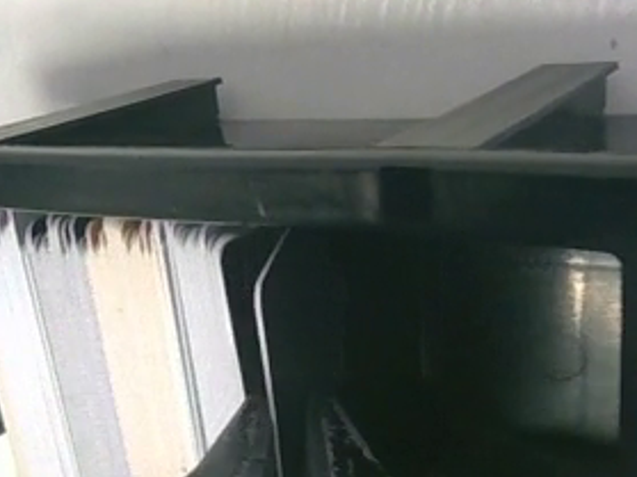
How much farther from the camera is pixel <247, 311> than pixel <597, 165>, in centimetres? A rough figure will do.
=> 5 centimetres
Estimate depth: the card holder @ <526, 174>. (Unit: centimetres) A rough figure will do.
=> 10 centimetres
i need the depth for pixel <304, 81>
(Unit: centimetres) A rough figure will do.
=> 20 centimetres
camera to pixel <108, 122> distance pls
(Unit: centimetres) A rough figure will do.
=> 18 centimetres
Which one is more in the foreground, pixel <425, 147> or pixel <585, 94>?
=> pixel <425, 147>
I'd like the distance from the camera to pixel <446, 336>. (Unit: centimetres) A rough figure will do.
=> 19 centimetres
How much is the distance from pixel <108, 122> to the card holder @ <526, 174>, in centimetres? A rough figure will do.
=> 10 centimetres
